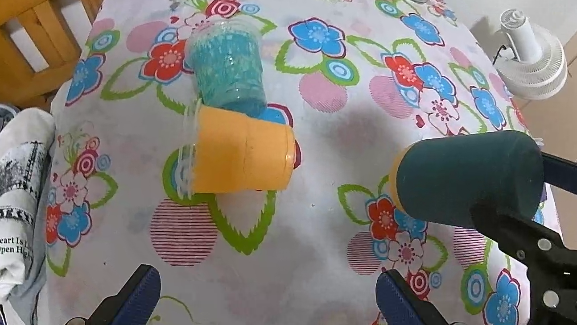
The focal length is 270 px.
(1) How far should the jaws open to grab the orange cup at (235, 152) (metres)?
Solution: Around 0.057 metres, I'd say.
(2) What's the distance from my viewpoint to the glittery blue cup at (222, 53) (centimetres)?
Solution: 20.9 centimetres or so.
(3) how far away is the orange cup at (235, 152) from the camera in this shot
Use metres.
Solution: Somewhere near 0.182 metres.
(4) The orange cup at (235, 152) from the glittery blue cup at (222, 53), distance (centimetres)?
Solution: About 9.6 centimetres apart.
